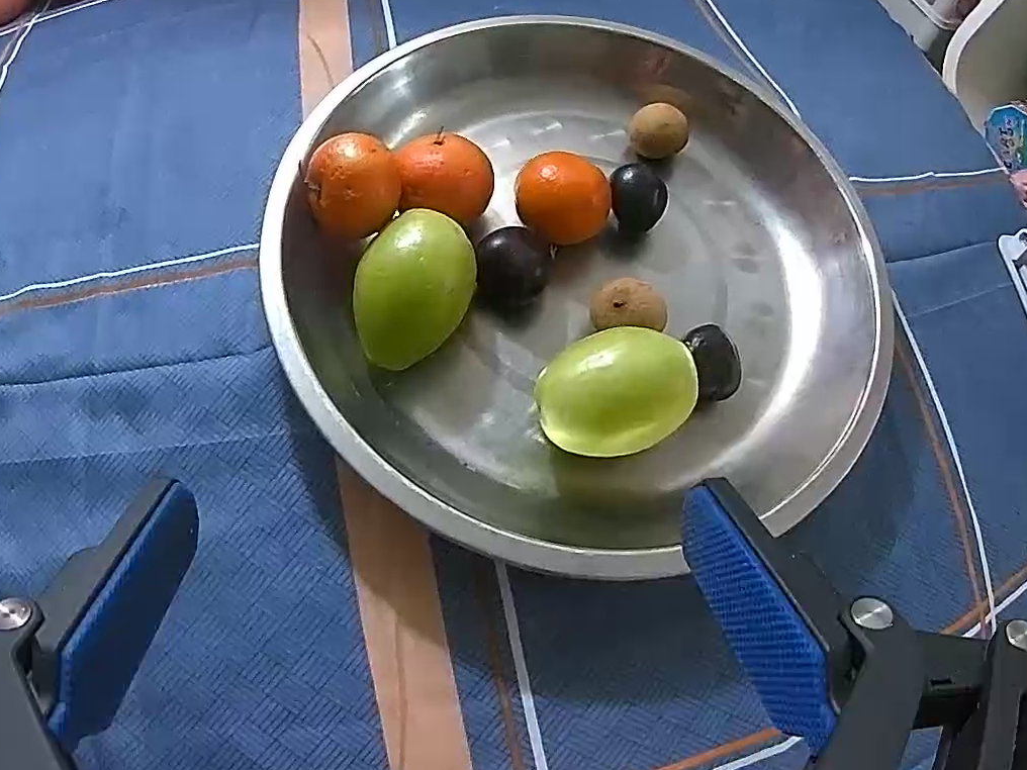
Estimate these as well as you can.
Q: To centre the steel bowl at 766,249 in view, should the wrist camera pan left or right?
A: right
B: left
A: A
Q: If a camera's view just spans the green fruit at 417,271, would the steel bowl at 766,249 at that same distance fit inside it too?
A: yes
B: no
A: B
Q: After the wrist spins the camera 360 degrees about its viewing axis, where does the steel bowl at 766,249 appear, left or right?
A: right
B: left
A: A
